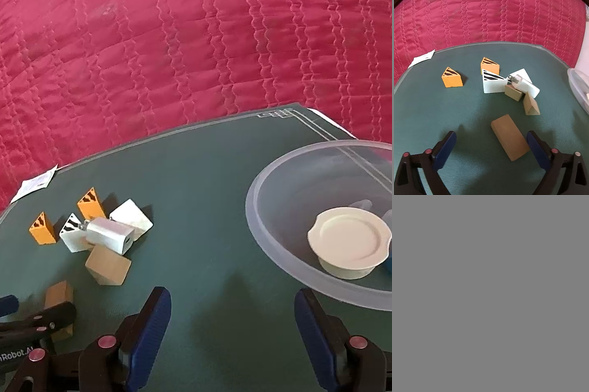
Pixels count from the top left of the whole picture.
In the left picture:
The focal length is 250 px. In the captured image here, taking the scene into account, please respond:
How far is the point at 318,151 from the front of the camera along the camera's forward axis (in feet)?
0.86

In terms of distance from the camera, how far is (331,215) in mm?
179

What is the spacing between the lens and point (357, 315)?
0.13 meters

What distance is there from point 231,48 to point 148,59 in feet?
0.63

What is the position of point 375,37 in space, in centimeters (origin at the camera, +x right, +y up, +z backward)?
(43.9, 44.0, -44.4)

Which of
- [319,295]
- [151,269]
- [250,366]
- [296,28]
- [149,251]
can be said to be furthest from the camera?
[296,28]

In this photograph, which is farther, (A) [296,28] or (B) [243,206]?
(A) [296,28]

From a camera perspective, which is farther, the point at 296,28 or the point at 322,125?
the point at 296,28

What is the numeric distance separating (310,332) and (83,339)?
0.586 ft

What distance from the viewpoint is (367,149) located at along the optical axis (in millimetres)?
247

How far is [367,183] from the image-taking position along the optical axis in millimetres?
235

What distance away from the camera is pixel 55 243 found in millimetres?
308

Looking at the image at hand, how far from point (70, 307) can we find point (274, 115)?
50.1 centimetres

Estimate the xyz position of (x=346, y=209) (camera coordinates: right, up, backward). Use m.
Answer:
(0.121, -0.009, -0.180)

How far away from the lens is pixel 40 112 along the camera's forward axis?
587mm

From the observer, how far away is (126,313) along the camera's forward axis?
184 mm

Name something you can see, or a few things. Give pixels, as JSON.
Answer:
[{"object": "clear plastic bowl", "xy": [366, 297]}]

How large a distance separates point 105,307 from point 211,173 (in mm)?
221
